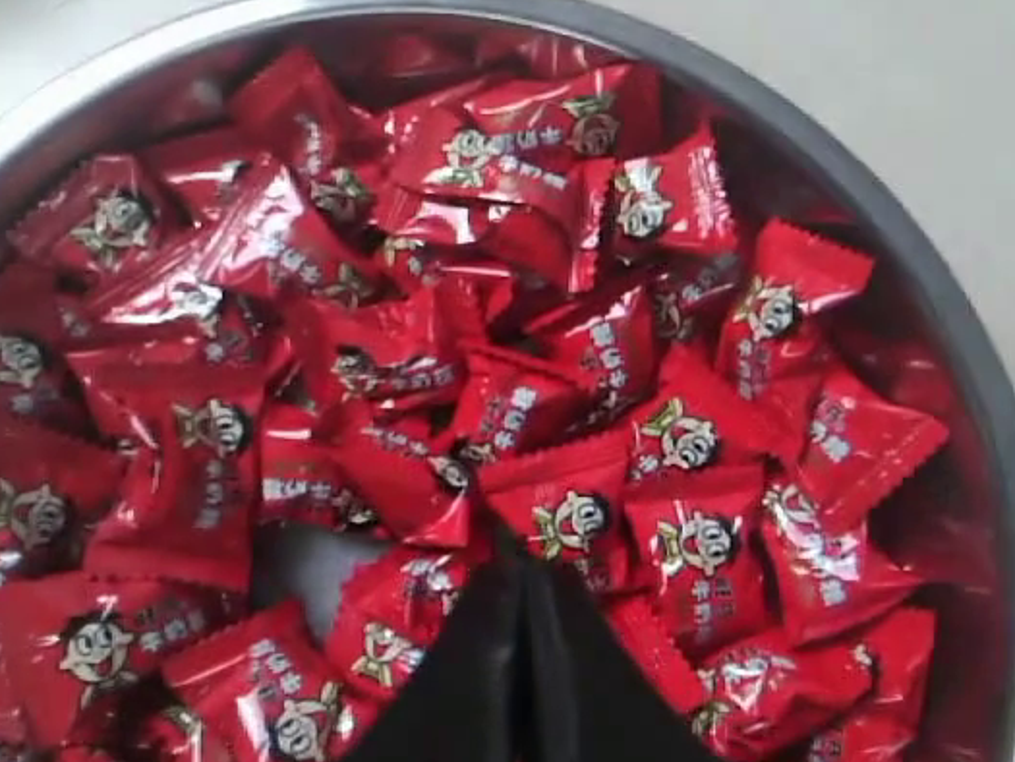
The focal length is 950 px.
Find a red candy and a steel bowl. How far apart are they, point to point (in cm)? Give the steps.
Red candy: pixel (693, 527), depth ≈ 19.3 cm
Steel bowl: pixel (981, 759), depth ≈ 16.8 cm
Difference across the image ≈ 5.8 cm
Depth difference = 19.3 - 16.8 = 2.5 cm
Total distance = √(difference across the image² + depth difference²) = √(5.8² + 2.5²) = 6.3 cm
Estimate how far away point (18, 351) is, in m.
0.187
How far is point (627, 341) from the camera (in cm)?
19.6
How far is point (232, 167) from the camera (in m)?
0.203
